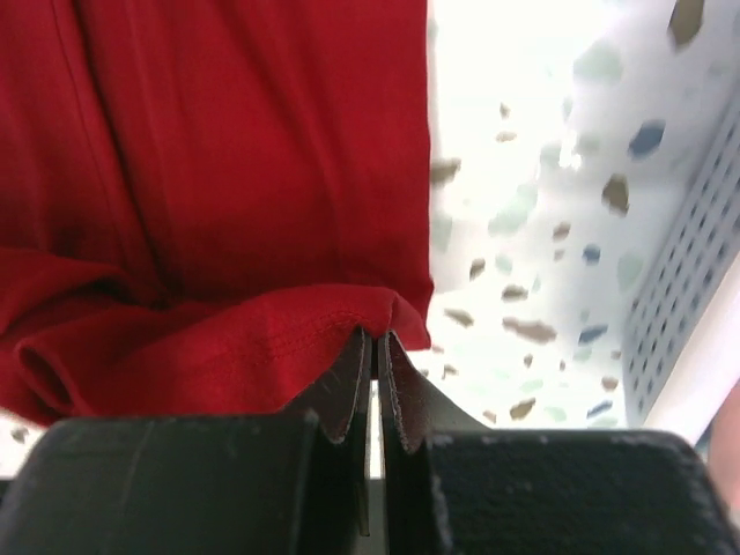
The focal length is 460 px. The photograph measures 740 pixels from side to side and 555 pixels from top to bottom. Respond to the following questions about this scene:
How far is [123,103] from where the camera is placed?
0.649 feet

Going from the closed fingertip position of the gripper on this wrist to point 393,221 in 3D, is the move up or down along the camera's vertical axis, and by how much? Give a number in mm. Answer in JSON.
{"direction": "up", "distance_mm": 47}

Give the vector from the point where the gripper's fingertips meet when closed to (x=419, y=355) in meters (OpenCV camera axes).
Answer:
(0.024, 0.023, 0.113)

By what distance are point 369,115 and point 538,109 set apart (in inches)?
2.81

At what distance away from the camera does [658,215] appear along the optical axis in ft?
0.691

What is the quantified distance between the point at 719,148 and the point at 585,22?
7.2cm

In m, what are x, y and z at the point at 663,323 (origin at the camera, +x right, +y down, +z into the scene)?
(0.117, 0.016, 0.186)

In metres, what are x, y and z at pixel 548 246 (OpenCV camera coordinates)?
(0.083, -0.019, 0.223)

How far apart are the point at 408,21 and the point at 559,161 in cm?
8.7

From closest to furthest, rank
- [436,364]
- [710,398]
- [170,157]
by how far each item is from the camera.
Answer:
[710,398], [170,157], [436,364]

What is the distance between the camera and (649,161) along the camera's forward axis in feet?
0.650

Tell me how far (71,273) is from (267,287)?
8.8 centimetres

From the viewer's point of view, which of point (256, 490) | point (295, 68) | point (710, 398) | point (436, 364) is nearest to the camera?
point (256, 490)

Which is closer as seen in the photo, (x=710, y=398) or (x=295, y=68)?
(x=710, y=398)

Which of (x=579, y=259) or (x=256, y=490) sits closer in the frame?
(x=256, y=490)

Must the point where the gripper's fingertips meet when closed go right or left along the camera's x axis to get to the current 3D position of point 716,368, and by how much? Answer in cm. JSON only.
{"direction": "right", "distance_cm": 9.4}

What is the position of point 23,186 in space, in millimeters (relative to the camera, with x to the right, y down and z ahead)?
(-172, -47, 217)

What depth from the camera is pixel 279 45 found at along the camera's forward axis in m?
0.180

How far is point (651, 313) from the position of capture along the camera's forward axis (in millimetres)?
204

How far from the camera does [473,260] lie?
0.229 m

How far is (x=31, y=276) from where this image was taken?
19.4 centimetres

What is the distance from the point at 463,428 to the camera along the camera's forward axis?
3.4 centimetres

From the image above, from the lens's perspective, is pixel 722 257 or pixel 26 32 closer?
pixel 722 257

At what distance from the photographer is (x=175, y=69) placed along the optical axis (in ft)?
0.617

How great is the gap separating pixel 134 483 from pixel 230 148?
19.4cm

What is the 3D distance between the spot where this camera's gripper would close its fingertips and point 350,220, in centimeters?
8.1

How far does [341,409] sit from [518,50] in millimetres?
165
